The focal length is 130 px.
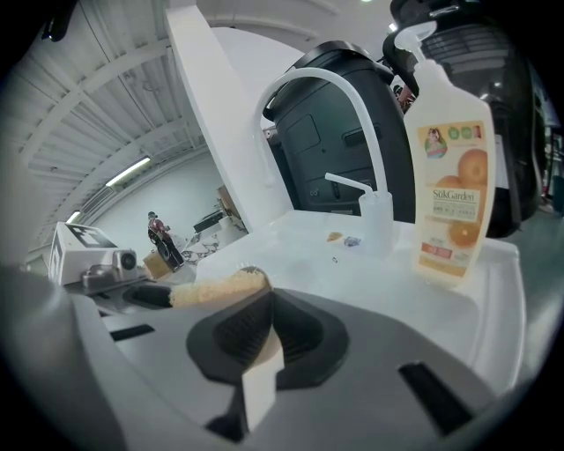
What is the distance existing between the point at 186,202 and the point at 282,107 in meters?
3.740

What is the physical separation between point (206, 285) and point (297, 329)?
0.214 ft

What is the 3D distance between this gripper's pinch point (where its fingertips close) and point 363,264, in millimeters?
224

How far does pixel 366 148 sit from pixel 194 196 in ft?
12.954

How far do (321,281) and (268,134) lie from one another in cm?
99.8

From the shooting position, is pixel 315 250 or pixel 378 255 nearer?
pixel 378 255

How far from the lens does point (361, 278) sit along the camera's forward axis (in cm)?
24.3

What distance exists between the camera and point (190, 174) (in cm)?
319.1

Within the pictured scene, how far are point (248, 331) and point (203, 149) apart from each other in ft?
13.810

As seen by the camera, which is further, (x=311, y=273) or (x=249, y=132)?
(x=249, y=132)

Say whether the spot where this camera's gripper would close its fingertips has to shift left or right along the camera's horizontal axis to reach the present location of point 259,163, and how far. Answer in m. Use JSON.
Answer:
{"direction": "left", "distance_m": 0.065}

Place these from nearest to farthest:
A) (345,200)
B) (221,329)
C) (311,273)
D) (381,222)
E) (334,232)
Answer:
(221,329)
(381,222)
(334,232)
(311,273)
(345,200)

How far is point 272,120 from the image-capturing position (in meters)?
0.578

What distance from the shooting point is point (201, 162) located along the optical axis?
10.637ft

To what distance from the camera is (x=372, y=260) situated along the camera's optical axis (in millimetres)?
215

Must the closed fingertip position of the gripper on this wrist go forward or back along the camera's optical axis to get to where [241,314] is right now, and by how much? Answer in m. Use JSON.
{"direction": "back", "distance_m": 0.038}

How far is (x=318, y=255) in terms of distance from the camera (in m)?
0.359

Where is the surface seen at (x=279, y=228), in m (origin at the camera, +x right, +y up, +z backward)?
(0.018, -0.015, -0.553)

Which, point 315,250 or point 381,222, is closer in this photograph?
point 381,222

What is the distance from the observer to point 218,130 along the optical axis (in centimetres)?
47.1

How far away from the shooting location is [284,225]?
0.550m

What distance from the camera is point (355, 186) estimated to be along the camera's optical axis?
201 millimetres

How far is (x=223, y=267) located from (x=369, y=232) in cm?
46.0

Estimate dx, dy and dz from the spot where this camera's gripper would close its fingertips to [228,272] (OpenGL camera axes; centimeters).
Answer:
(-15.4, -11.1, -32.3)

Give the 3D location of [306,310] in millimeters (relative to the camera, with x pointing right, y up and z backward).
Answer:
(18, -49, -68)

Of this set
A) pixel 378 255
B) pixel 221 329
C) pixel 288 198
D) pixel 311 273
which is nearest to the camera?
pixel 221 329

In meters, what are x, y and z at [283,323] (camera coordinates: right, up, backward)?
(0.006, -0.073, -0.086)
